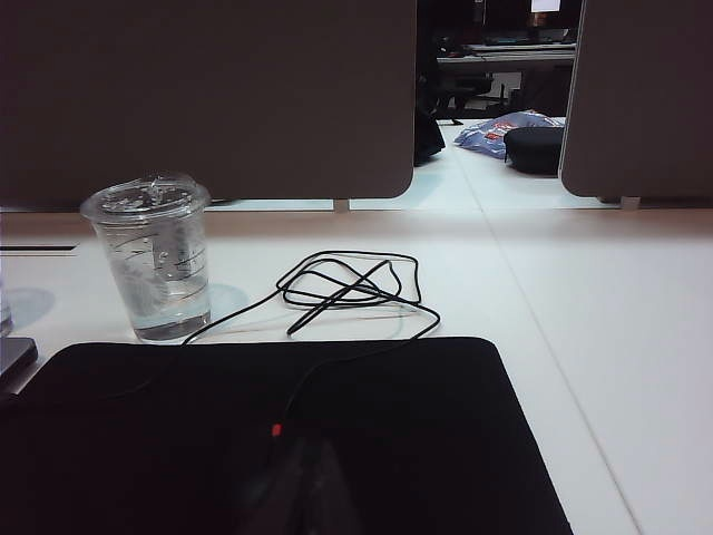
Query: distance from camera to the spot at (545, 339)? Use inches.
Result: 17.0
Query: Could you estimate how far the spot at (554, 196) is from the camera? Use inches.
Result: 31.0
Query: Please determine whether the spot at (411, 414) is closer to the camera than the spot at (414, 318).
Result: Yes.
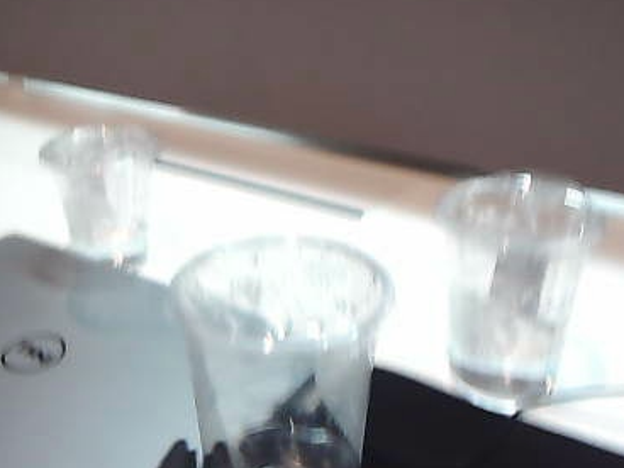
Query: distance from camera to the spot at (450, 148)? Use inches.
Result: 31.4
Query: Could you estimate how far the spot at (563, 77) is from the camera? Use inches.
Result: 27.9
Query: Please determine whether the spot at (105, 85) is closer to the camera than the spot at (338, 375).
Result: No.
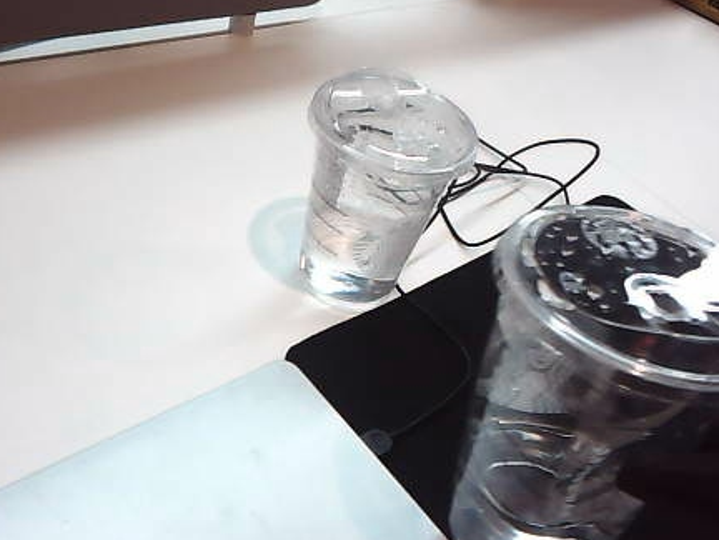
Query: distance from camera to the spot at (155, 274)? Use inches.
Result: 18.4
Query: Could you estimate how far the spot at (163, 489) is from the camera? Use inches.
Result: 13.4
Query: Please determine whether the spot at (315, 420) is closer to the camera than the spot at (475, 12).
Result: Yes.
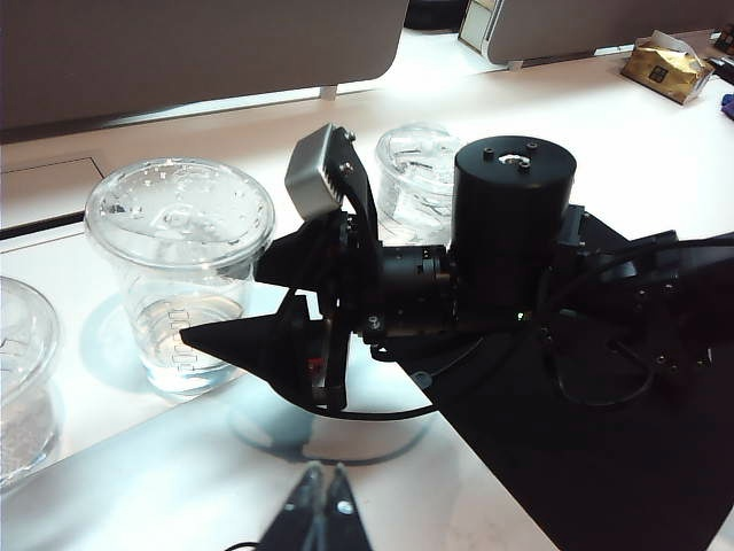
Query: distance from camera to the spot at (631, 211)? Use inches.
Result: 26.8
Query: Could you estimate how far the spot at (494, 38) is from the camera? Use inches.
Result: 34.8
Query: Please determine whether the spot at (301, 414) is closer to the camera than the spot at (383, 41).
Result: Yes.
